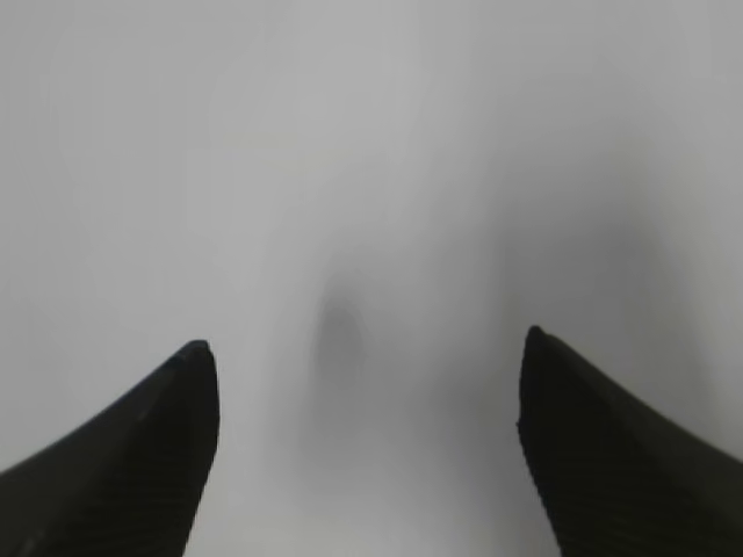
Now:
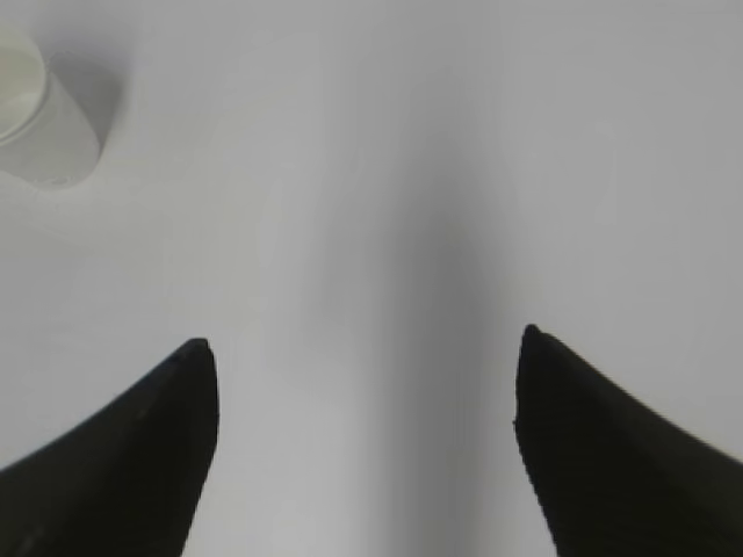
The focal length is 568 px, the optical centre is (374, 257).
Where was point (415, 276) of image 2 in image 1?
out of view
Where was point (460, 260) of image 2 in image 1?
out of view
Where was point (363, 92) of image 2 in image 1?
[323, 424]
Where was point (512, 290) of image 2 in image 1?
out of view
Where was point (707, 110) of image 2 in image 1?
out of view
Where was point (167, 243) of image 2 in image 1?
out of view
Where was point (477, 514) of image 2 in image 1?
out of view
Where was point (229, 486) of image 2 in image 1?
out of view
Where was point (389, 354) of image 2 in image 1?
out of view
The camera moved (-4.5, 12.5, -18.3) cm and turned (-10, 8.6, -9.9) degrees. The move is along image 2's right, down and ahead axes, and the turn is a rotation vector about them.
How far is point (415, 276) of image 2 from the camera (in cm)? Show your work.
Same point in image 1: out of view, so can't triangulate
Depth ≈ 35.9 cm
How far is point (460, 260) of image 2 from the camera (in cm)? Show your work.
Same point in image 1: out of view, so can't triangulate
Depth ≈ 36.2 cm
